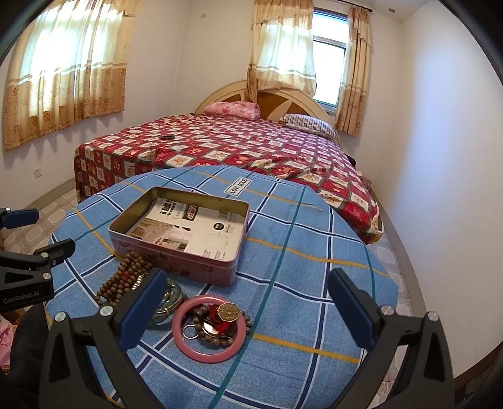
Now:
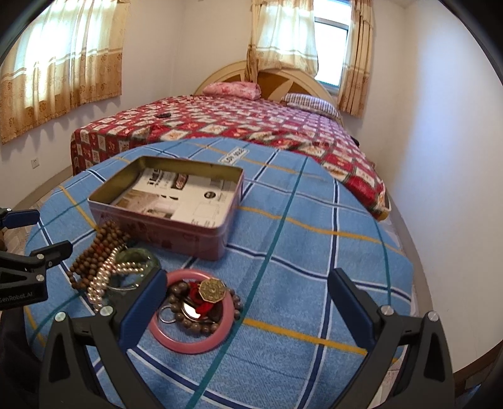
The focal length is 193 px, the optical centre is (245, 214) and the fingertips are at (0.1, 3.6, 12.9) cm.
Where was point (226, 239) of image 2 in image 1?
[236, 268]
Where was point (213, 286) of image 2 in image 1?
[229, 308]
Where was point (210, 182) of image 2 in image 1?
[219, 214]
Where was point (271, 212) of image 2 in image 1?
[273, 243]
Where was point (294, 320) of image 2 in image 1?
[294, 335]
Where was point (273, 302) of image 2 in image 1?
[276, 320]
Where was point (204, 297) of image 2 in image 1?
[222, 318]
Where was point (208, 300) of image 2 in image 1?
[226, 320]
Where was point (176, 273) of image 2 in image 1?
[197, 298]
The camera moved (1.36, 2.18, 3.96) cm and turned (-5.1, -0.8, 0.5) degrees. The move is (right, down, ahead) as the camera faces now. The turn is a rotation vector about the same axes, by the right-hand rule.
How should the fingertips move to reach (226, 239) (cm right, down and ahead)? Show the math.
In image 1: (236, 268)
Lens distortion: small
Without the rotation = (236, 268) rotated by (5.1, 0.8, -0.5) degrees = (239, 250)
Parallax in x = 239 - 226 = 13 px
Pixels from centre = 239 - 245 = -6 px
Depth = (focal length × move right - pixels from centre × move ahead) / parallax = (193 × 1.36 - (-6) × 3.96) / 13 = (262.48 - (-23.76)) / 13 = 286.24 / 13 = 22.0 cm
Right of the camera = (x - centre x) × depth / focal length = (226 - 245) × 22.0 / 193 = -2.2 cm
Down from the camera = (y - centre y) × depth / focal length = (239 - 214) × 22.0 / 193 = 2.8 cm
From the fingertips = (right, down, depth) - fingertips = (-2.2, 2.8, 22.0) - (0.1, 3.6, 12.9) = (-2.3, -0.8, 9.1) cm
Between the fingers? no
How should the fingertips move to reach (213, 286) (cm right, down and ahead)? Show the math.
In image 1: (229, 308)
Lens distortion: small
Without the rotation = (229, 308) rotated by (5.1, 0.8, -0.5) degrees = (233, 288)
Parallax in x = 233 - 213 = 20 px
Pixels from centre = 233 - 245 = -12 px
Depth = (focal length × move right - pixels from centre × move ahead) / parallax = (193 × 1.36 - (-12) × 3.96) / 20 = (262.48 - (-47.52)) / 20 = 310 / 20 = 15.5 cm
Right of the camera ≈ -2.7 cm
Down from the camera ≈ 6.1 cm
From the fingertips = (right, down, depth) - fingertips = (-2.7, 6.1, 15.5) - (0.1, 3.6, 12.9) = (-2.8, 2.5, 2.6) cm
Between the fingers? no
